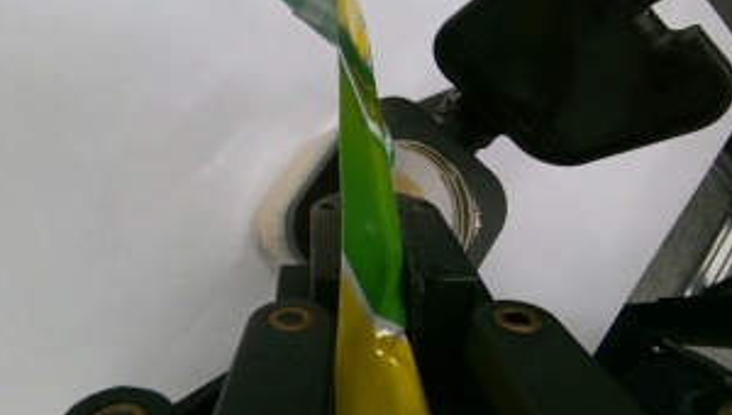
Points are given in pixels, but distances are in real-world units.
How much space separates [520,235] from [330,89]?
0.462ft

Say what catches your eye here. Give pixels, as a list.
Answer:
- pouch [367,218]

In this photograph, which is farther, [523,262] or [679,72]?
[523,262]

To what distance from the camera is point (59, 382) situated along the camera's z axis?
0.720 ft

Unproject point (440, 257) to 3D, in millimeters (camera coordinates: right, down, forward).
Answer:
(12, 9, 92)

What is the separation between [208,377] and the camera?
24.6cm

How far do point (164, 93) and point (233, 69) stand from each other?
3.5 cm

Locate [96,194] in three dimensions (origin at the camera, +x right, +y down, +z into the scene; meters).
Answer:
(-0.122, -0.006, 0.230)

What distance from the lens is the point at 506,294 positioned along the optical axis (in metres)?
0.316

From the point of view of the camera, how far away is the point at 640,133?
7.01 inches

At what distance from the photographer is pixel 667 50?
153 millimetres

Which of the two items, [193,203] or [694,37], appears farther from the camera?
[193,203]

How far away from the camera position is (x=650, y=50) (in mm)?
155

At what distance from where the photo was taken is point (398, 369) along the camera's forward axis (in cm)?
7.8

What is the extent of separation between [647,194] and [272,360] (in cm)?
35.3

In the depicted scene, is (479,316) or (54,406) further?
(54,406)

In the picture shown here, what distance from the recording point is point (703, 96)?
0.521 feet

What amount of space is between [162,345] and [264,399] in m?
0.201
